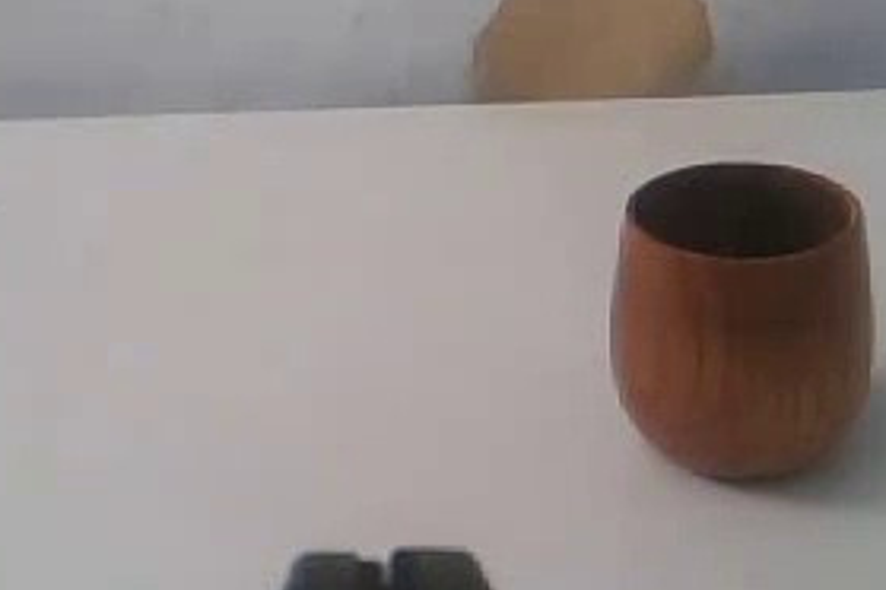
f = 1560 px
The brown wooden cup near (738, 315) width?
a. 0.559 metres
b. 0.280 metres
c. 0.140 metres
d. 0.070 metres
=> d
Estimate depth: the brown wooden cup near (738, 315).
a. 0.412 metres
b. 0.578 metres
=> a
